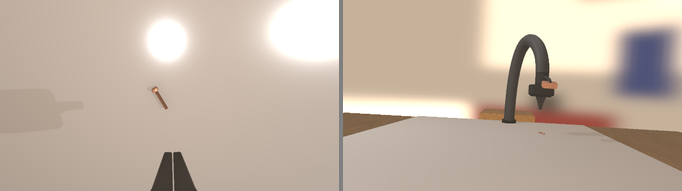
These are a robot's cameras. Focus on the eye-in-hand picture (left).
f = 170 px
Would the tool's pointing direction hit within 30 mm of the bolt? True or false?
True.
